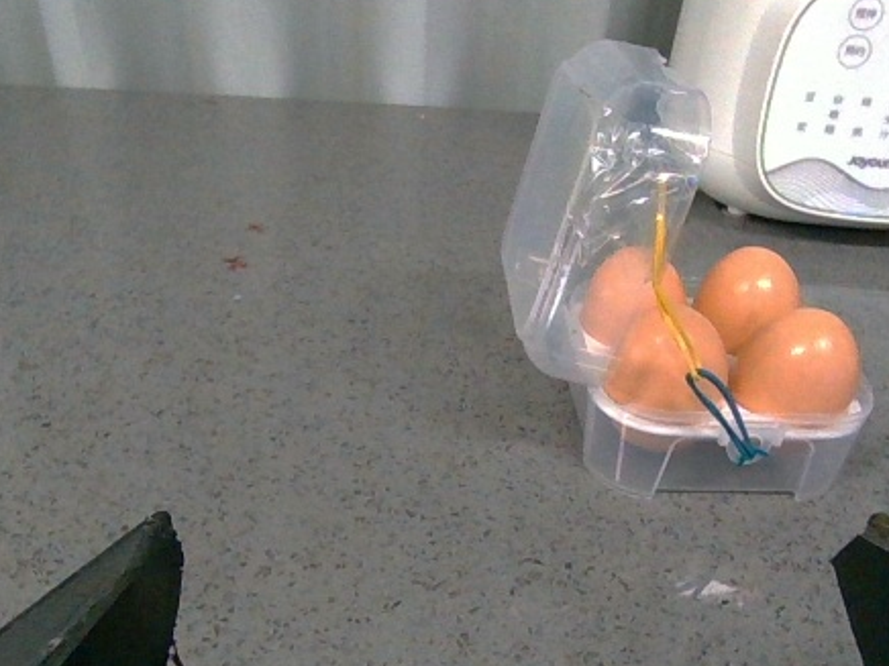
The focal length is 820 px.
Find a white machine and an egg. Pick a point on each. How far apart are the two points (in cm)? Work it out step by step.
White machine: pixel (881, 33), depth ≈ 41.8 cm
Egg: pixel (800, 369), depth ≈ 26.1 cm
Offset in the image plane ≈ 20.8 cm
Depth offset = 41.8 - 26.1 = 15.7 cm
Total distance = √(offset in the image plane² + depth offset²) = √(20.8² + 15.7²) = 26.1 cm
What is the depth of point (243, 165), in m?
0.57
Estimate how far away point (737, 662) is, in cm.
22.3
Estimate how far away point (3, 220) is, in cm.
46.6
